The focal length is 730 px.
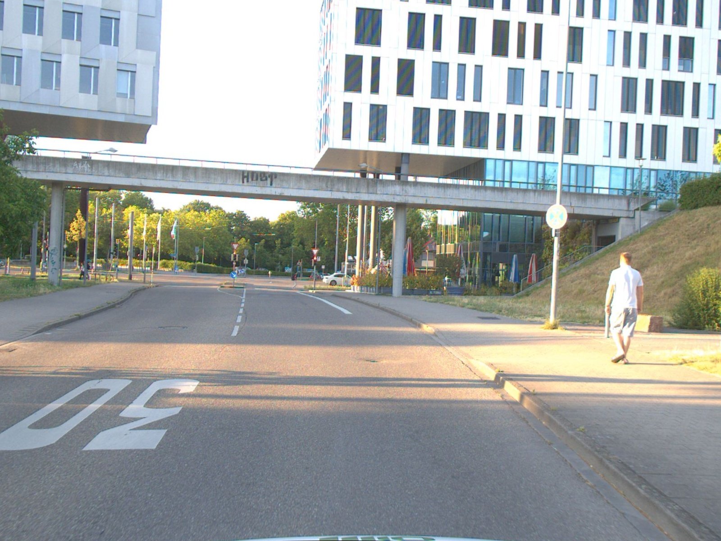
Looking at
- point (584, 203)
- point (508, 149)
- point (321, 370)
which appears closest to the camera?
point (321, 370)

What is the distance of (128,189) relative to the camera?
43935mm

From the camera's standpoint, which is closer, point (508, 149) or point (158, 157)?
point (158, 157)

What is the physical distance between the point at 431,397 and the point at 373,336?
8303mm

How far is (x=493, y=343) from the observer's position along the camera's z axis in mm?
15613

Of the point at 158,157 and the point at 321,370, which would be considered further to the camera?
the point at 158,157

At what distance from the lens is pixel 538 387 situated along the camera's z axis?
30.3 feet

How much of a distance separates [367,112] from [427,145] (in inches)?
205

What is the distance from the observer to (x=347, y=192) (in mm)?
43829

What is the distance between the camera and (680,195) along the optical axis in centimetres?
4345

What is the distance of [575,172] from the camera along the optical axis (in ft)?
191

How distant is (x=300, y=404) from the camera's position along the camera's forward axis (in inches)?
328

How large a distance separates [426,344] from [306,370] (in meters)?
4.85

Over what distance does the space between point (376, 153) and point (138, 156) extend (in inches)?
821

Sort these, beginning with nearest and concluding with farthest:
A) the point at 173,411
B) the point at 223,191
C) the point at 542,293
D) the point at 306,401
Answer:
1. the point at 173,411
2. the point at 306,401
3. the point at 542,293
4. the point at 223,191

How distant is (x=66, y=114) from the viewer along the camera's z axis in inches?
2136

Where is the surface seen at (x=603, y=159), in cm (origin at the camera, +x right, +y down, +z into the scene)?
(1918, -834, 5807)

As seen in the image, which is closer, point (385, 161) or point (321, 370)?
point (321, 370)

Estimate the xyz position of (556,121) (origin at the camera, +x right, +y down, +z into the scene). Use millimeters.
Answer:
(15472, -11281, 57990)

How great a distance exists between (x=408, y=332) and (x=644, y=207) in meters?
38.0

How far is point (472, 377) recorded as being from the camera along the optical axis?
1067cm

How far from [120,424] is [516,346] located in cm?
978

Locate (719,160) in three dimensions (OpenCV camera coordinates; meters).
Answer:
(5.44, -1.59, 11.20)
